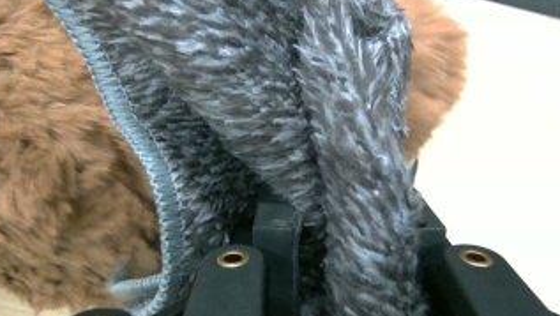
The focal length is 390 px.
- depth from camera for point <380, 156>
(Unit: inches)
- Around 2.8 in.
- What's the z-distance of point <529, 246> from the camera (inches)?
- Around 8.3 in.
- Compute the depth of point <350, 175> in camera coordinates. (Unit: inches)
- Around 2.8 in.
- Checking: how far is point <546, 78> from my camera right now (inches)?
- Around 11.0 in.
- depth from camera for point <196, 221>
(Unit: inches)
- Around 3.6 in.
- how far is point <235, 71> from point <546, 78> in real life
(Unit: inches)
- Around 11.6 in.
- camera to point <513, 232> distance pls
(Unit: inches)
- Around 8.5 in.
- Tell me how far into the scene point <235, 71> sits, measured from the camera. (Unit: inches)
- Around 3.0 in.
